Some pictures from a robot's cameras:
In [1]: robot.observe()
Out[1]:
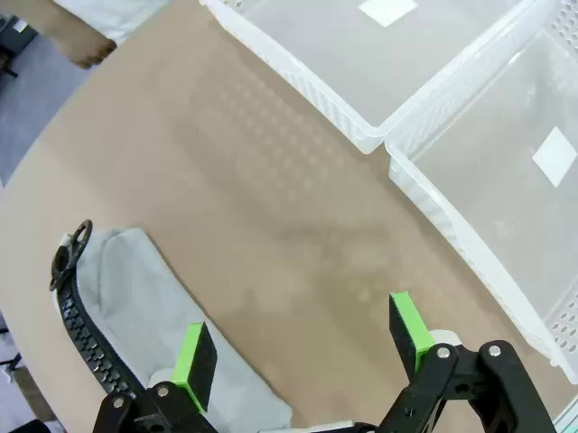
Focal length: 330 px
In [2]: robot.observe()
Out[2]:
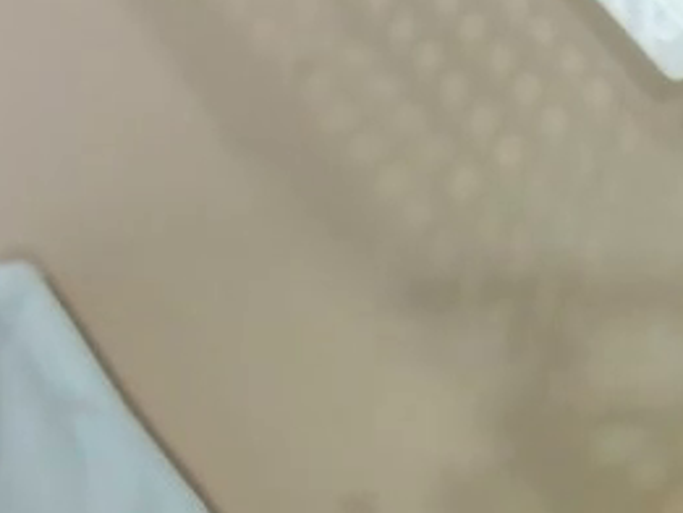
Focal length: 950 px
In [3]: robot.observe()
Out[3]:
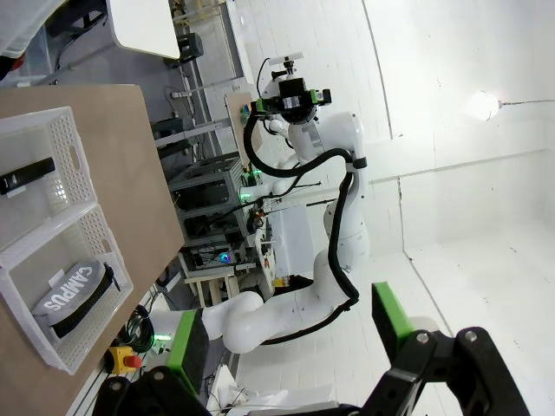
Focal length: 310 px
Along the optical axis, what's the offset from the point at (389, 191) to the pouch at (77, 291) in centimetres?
-364.0

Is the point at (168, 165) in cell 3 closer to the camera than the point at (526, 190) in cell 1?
No.

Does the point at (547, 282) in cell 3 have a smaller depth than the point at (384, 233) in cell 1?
No.

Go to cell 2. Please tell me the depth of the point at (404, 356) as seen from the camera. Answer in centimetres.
25.7

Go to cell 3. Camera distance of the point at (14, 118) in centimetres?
36.5

